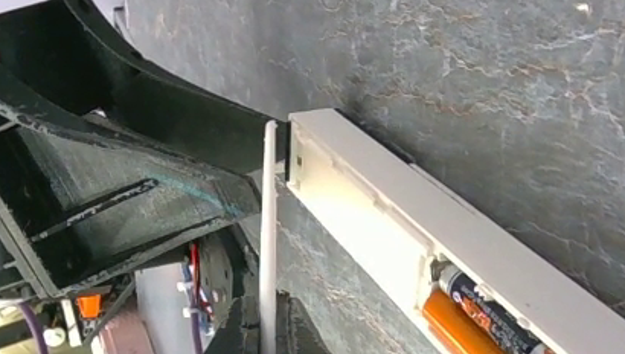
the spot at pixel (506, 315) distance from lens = 0.147 m.
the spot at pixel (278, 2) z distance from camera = 0.291 m.
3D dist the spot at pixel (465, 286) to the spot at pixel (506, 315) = 0.014 m.
